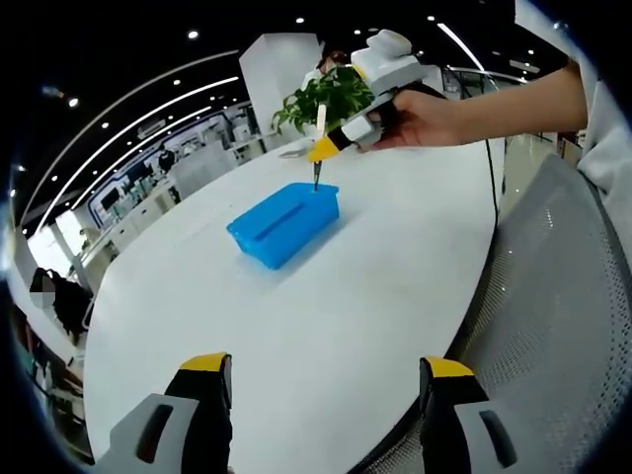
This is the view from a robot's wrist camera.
| the plant seen at x=331, y=94 z distance from camera | 53.8 centimeters |
| deeper of pixel x=197, y=231 and pixel x=389, y=358 | pixel x=197, y=231 |
| pixel x=410, y=196 camera range | 37.1 centimeters |
| estimated 3D distance, pixel x=389, y=358 to the plant seen at x=331, y=94 | 73.4 centimeters |
| pixel x=255, y=137 distance to camera | 269.5 centimeters |
